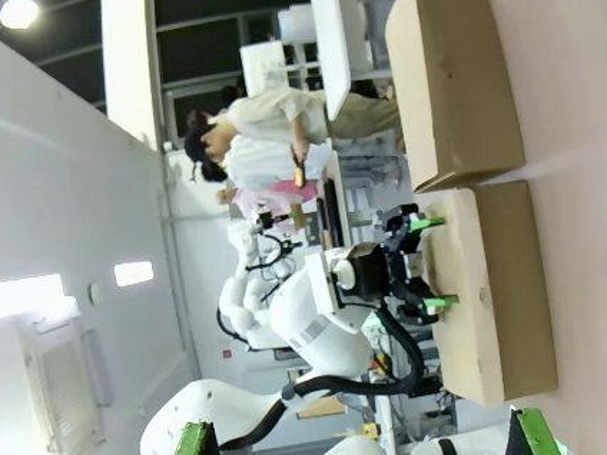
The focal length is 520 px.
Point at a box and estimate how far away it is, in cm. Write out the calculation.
Position in the image: (494, 338)
Opposite edges: (472, 189), (503, 401)
Apparent size = sqrt((503 - 472)^2 + (401 - 189)^2) = 214 px
Physical size: about 24.1 cm
Distance = focal length * physical size / apparent size = 520 * 24.1 / 214 = 58.6 cm
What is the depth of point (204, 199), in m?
5.758
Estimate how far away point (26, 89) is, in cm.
253.2
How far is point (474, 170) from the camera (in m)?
0.550
